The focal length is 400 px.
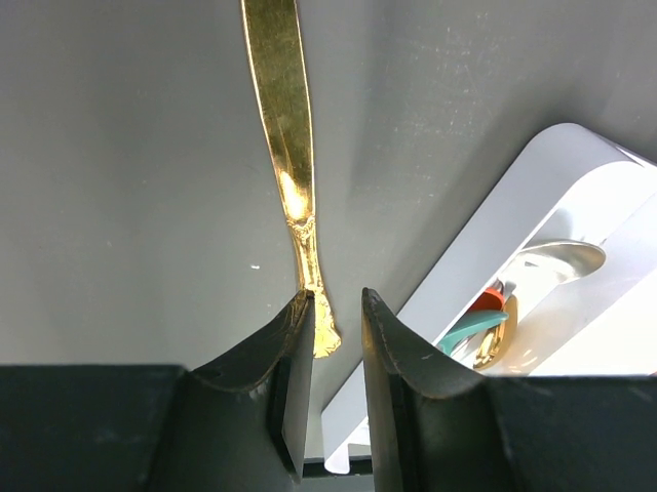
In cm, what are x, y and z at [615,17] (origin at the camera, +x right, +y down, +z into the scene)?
(10.1, -8.3, 14.3)

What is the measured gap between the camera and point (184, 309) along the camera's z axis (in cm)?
21.5

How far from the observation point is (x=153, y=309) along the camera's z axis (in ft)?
0.701

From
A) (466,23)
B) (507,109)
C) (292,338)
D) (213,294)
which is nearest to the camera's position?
(292,338)

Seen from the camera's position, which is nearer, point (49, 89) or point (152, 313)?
point (49, 89)

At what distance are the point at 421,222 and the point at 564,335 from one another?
10.1 cm

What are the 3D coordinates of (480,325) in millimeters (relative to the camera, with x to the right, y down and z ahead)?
(75, 40, 204)

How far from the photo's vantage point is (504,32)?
0.142 metres

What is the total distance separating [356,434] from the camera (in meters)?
0.276

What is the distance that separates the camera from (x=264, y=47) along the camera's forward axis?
0.137 metres

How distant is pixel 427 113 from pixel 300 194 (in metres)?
0.063

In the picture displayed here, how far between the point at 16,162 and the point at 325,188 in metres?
0.122

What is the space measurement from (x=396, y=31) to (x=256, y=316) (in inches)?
6.19

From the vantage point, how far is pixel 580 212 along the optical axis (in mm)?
190

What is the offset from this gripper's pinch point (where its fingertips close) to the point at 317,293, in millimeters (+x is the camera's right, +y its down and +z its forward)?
(-10, 6, 67)

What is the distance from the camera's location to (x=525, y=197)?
15.9 cm

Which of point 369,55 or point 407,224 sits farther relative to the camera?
point 407,224

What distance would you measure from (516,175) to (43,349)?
10.38 inches

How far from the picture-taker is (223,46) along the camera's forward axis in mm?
137

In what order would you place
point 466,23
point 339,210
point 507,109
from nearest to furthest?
point 466,23 → point 507,109 → point 339,210

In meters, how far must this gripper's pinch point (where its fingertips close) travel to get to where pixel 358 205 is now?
0.052

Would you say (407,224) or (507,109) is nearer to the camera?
(507,109)

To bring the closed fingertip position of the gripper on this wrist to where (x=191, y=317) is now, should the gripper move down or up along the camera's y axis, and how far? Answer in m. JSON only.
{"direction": "down", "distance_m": 0.020}

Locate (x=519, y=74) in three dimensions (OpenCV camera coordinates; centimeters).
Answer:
(7.2, -6.6, 15.3)

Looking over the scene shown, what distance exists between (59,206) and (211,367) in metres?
0.137

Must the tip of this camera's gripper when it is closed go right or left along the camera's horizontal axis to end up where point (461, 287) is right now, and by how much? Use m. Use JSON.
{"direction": "right", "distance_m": 0.058}

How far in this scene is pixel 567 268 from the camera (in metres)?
0.195
